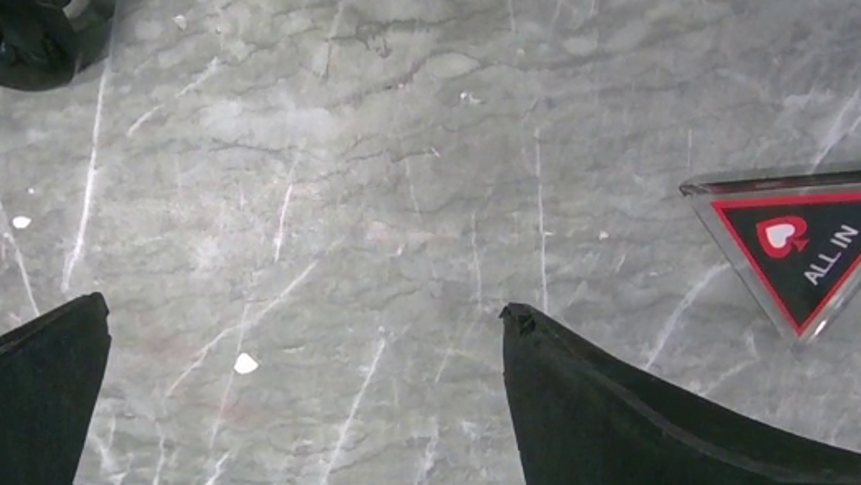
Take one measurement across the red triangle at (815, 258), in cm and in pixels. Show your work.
True size ≈ 5.2 cm
Endpoints: (811, 173), (820, 331)
Apparent size = √((820 − 811)² + (331 − 173)²) = 158 px
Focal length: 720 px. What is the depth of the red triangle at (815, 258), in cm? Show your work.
Distance = focal length × true size ÷ apparent size = 720 × 5.2 ÷ 158 = 23.7 cm
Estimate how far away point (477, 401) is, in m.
0.274
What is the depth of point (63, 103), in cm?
26.3
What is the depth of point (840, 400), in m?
0.245
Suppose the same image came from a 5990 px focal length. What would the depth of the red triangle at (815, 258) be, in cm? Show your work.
Distance = focal length × true size ÷ apparent size = 5990 × 5.2 ÷ 158 = 197.1 cm
